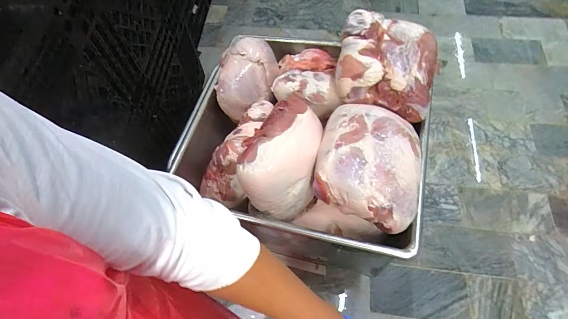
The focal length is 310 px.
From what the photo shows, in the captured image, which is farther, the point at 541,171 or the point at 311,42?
the point at 541,171

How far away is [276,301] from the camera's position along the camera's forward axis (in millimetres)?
379

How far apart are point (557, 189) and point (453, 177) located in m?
0.414

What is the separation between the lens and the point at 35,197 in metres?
0.201

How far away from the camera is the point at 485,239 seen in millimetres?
1300

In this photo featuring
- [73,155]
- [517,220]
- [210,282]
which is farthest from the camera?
[517,220]

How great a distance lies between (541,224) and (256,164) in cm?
129.7

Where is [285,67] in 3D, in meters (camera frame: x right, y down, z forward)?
(0.004, -0.292, 0.978)

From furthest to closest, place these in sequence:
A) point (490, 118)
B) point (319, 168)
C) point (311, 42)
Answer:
1. point (490, 118)
2. point (311, 42)
3. point (319, 168)

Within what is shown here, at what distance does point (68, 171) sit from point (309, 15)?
1936 mm

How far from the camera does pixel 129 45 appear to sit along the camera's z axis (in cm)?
105.7

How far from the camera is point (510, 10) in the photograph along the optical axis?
1.666 meters

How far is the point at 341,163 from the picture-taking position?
0.689m

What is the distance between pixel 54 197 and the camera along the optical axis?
8.36 inches

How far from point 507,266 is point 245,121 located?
3.957ft

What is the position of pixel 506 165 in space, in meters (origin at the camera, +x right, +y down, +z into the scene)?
(1.023, 0.028, 1.414)

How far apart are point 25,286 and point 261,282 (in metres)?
0.243

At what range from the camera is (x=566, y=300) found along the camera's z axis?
117.5 cm

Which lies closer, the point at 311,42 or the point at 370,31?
the point at 370,31

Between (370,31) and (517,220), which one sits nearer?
(370,31)

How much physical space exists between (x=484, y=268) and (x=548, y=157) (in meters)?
0.613

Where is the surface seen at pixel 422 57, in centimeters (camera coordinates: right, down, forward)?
(35.0, -25.7, 77.7)

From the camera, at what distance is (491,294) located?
1220 millimetres
